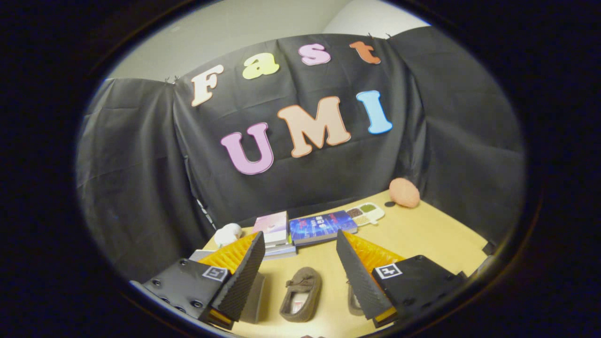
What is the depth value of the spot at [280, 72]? roughly 759 millimeters
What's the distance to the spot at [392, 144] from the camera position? roughly 857 millimeters
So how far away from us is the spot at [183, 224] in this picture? roughly 732 millimeters
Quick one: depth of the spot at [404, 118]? roughly 802 millimeters
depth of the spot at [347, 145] roughly 872 millimeters
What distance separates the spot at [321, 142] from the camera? roughly 863 millimeters
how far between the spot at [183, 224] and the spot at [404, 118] roughly 1663 millimeters
